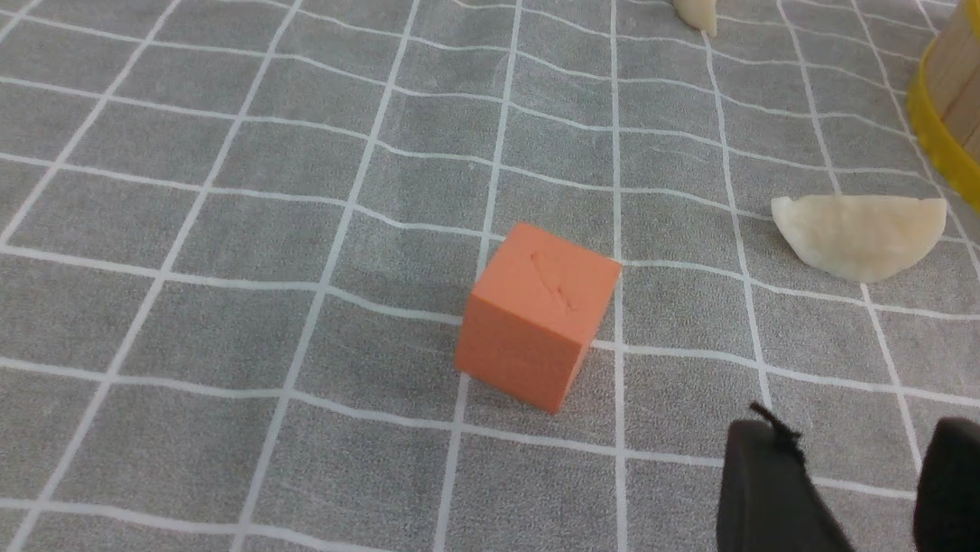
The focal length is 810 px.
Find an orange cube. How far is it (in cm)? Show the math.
Pixel: (539, 314)
Edge pixels: (499, 388), (566, 240)
Size in pixels = √((566 - 499)² + (388 - 240)²) = 162 px
Physical size ≈ 4.8 cm
Depth = focal length · physical size / size in pixels = 810 · 4.8 / 162 = 24.0 cm
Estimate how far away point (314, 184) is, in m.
0.288
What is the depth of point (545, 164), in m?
0.320
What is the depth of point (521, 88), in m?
0.353
